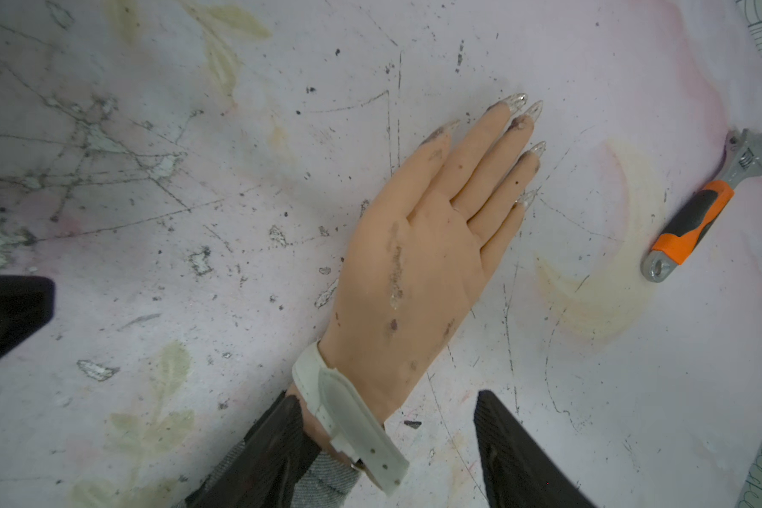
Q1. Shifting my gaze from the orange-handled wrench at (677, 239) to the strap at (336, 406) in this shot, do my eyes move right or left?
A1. left

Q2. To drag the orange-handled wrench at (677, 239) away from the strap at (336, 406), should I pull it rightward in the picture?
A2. yes

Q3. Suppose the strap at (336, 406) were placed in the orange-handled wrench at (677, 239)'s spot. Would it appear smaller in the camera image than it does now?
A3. yes

